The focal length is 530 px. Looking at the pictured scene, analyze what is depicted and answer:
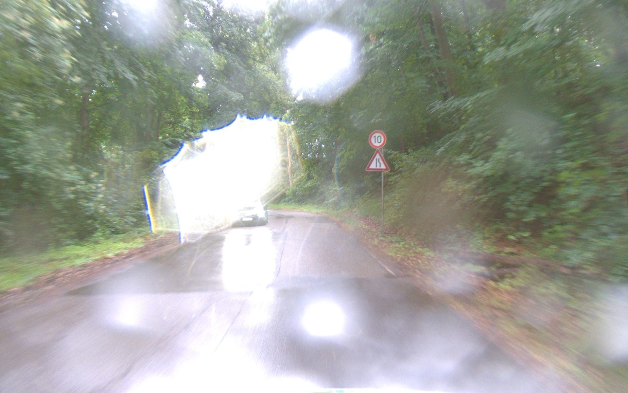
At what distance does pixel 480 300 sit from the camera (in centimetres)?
739

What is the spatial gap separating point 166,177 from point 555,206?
22645 millimetres

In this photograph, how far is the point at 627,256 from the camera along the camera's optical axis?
8.27 m

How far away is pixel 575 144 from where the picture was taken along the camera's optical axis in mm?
13080

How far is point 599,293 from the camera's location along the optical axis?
27.6ft

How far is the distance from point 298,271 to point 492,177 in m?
6.45

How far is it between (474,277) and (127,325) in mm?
6663

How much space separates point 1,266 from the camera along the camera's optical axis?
37.0ft

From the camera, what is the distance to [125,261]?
1267 centimetres

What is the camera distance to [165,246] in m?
16.3

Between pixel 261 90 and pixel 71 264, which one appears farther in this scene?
pixel 261 90

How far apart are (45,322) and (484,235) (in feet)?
35.6

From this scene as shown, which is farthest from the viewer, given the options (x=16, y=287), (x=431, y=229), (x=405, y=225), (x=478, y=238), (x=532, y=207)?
(x=405, y=225)

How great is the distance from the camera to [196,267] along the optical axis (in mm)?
11218

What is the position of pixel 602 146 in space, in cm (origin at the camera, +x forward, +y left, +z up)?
(1367, -734, 115)

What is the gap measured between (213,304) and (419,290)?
128 inches

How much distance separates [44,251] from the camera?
1447 centimetres

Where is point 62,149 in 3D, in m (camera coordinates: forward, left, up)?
(14.11, 6.85, 1.11)

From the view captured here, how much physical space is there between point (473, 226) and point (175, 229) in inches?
551

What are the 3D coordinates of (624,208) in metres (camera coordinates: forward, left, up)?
(9.01, -5.22, -0.25)

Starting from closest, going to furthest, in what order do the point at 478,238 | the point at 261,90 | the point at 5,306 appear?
the point at 5,306, the point at 478,238, the point at 261,90

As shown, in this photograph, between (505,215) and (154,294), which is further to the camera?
(505,215)
